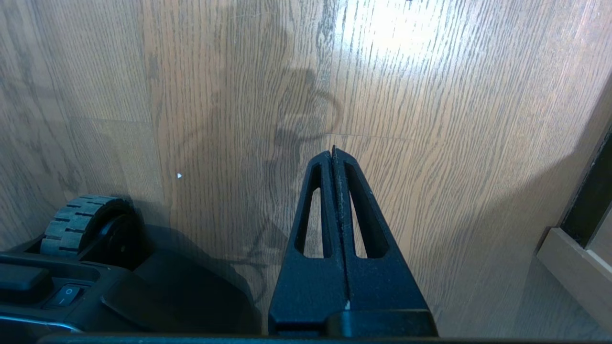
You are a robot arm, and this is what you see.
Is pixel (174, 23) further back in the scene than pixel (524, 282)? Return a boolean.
False
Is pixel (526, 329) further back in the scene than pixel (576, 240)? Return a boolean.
True
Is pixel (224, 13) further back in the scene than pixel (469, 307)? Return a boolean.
False
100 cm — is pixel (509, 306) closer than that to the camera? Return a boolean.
True
